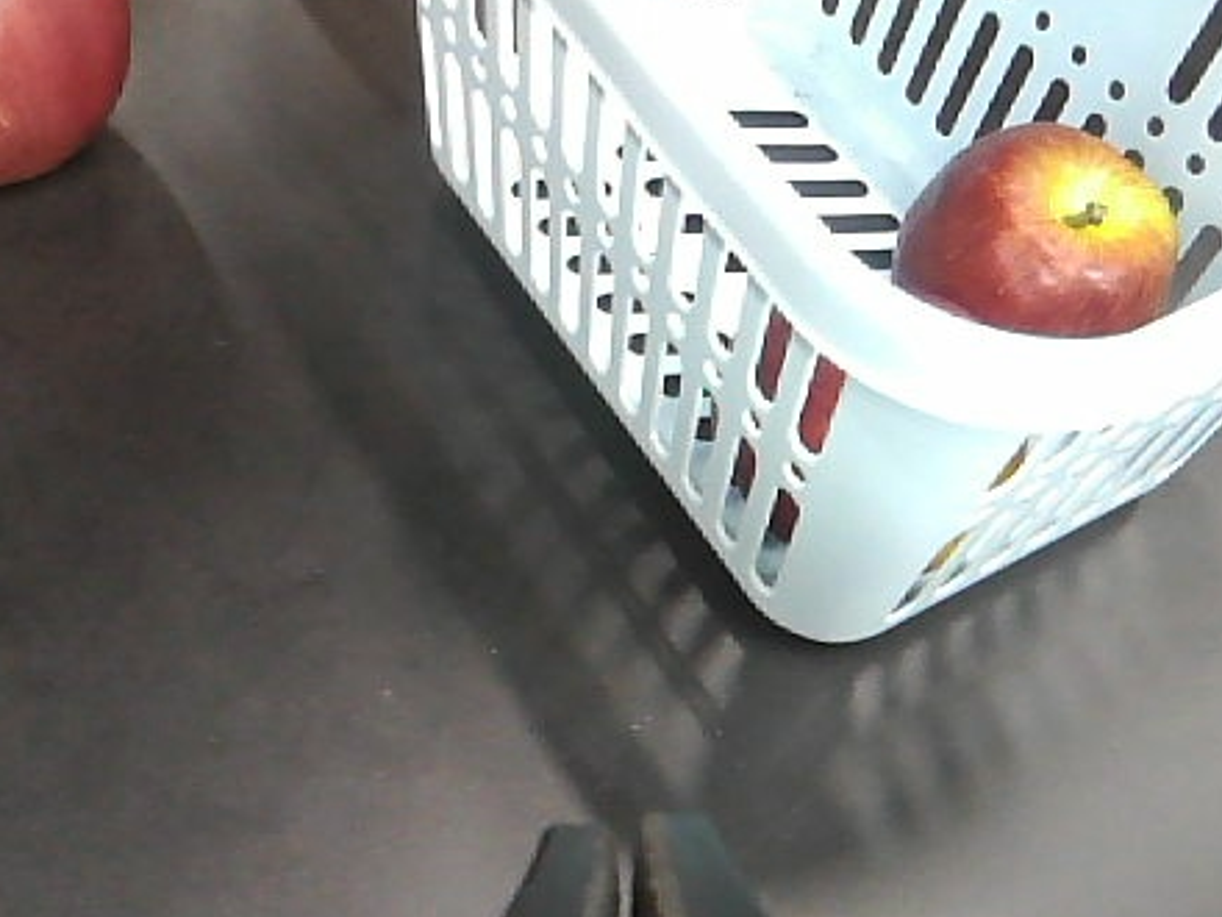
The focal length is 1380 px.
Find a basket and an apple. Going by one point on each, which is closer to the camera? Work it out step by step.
Basket: at (692, 145), depth ≈ 26.0 cm
Apple: at (1037, 234), depth ≈ 35.3 cm
Compare the depths: 26.0 < 35.3
Closer: basket
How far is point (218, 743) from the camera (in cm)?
33.1
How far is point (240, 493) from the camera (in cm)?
37.2
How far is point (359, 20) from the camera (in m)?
0.49
